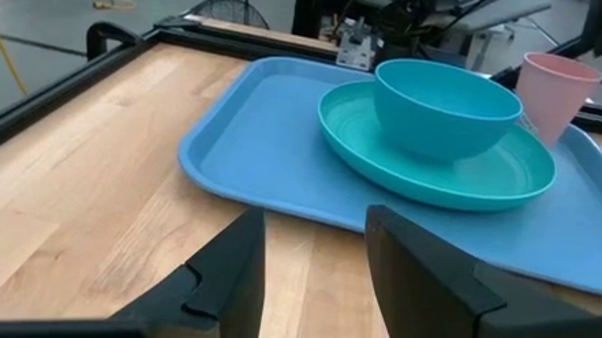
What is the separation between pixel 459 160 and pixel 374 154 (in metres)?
0.085

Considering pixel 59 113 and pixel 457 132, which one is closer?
pixel 457 132

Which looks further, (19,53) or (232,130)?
(19,53)

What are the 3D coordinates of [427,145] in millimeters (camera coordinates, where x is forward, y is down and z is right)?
(453, -25, 127)

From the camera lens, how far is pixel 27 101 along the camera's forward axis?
44.0 cm

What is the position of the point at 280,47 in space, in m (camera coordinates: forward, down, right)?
(0.733, -0.206, -0.035)

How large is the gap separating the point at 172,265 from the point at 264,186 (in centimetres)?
12.4

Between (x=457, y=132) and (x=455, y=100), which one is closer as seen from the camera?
(x=457, y=132)

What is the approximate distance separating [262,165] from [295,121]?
0.357ft

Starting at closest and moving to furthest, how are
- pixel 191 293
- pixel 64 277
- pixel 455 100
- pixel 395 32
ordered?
1. pixel 191 293
2. pixel 64 277
3. pixel 455 100
4. pixel 395 32

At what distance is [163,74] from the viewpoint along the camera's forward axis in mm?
599

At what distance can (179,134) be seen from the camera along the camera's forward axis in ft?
1.552

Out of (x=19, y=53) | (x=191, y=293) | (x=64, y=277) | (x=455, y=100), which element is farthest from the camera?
(x=19, y=53)

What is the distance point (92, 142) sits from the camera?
1.417ft

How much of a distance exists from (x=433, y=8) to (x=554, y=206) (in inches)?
11.67

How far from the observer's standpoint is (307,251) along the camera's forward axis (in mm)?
356

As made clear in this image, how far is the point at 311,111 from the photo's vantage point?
562mm

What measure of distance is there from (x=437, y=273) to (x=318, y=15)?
106.9 centimetres

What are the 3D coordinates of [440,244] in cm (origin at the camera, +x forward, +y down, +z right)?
(8.4, 1.4, 2.5)

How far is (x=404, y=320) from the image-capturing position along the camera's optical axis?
0.087 metres

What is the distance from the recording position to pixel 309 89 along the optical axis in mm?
619

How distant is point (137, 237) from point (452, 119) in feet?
0.964

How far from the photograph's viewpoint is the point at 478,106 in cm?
50.1
